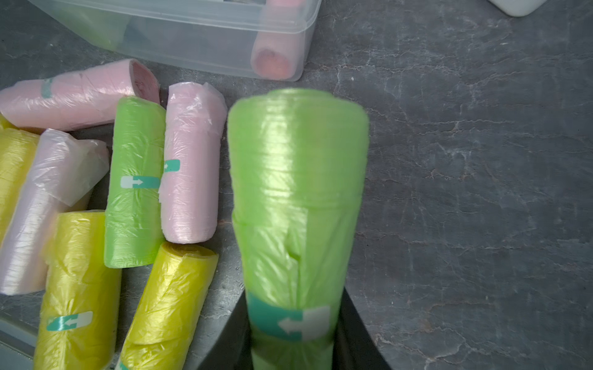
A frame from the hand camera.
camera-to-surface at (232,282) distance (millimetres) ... 213
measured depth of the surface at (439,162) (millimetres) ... 221
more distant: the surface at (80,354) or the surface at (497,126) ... surface at (497,126)
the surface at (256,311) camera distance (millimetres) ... 65
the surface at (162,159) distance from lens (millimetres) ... 200
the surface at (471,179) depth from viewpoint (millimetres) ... 217
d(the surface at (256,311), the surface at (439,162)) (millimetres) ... 237
